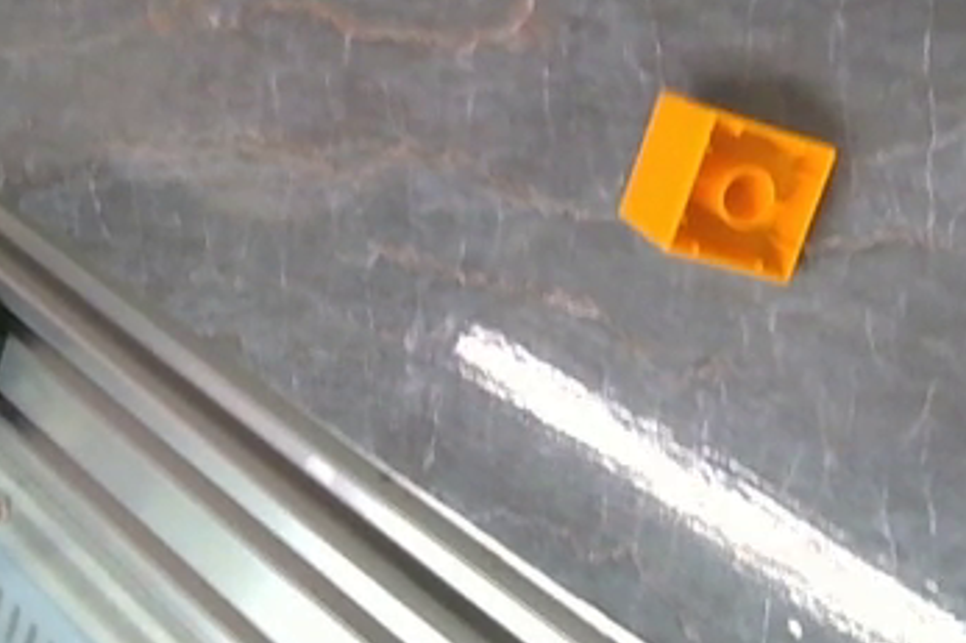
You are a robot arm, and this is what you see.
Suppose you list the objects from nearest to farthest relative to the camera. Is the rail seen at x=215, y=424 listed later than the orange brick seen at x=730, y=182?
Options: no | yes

yes

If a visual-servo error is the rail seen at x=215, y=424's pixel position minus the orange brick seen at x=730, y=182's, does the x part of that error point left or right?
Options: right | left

left

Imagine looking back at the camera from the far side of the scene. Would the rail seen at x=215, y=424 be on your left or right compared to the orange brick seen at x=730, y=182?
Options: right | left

right

